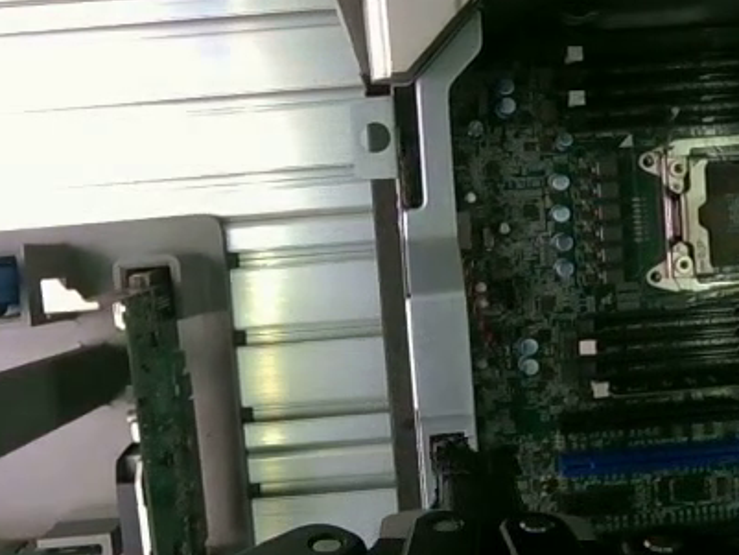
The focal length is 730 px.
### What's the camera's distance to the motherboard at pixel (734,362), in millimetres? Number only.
337

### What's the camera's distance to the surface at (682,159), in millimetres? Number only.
334

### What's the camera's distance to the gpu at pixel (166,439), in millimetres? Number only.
319

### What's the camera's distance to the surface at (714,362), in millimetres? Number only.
338

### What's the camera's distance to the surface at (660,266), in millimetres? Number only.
339

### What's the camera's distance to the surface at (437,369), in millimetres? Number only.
202

